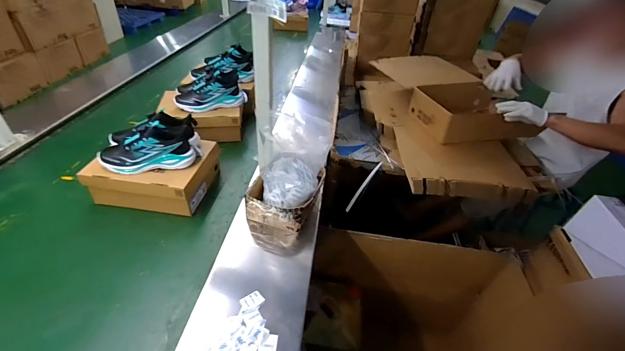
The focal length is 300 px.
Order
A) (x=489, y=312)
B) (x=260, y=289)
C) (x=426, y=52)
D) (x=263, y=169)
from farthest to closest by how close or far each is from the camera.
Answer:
(x=426, y=52)
(x=260, y=289)
(x=489, y=312)
(x=263, y=169)

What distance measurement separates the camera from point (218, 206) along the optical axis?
936mm

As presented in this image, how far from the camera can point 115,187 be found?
81.7 cm

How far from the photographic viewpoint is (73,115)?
1.290m

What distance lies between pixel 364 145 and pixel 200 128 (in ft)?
2.042

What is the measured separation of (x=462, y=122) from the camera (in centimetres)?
100.1

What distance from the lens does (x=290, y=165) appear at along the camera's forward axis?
894 millimetres

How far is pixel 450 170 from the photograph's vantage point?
1.089 m

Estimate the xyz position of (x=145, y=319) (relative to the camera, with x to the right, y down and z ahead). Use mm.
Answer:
(-362, 313, 661)

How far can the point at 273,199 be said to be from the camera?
2.654 feet

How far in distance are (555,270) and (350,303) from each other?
63.6 cm

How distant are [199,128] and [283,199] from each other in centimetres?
52.9

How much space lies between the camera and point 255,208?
0.803 meters

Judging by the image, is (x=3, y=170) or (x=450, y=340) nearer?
(x=3, y=170)

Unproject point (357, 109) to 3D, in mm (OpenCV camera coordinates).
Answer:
(203, -298, 1369)

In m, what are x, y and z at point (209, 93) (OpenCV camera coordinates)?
(-0.379, -0.300, 1.113)

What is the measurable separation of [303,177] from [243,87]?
0.541m

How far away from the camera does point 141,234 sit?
0.845m

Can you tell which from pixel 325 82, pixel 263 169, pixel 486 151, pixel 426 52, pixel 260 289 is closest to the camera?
pixel 263 169

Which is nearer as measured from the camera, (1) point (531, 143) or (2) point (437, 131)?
(2) point (437, 131)

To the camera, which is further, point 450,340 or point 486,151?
point 450,340

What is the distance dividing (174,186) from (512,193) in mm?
1006

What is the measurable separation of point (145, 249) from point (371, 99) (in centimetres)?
104.0
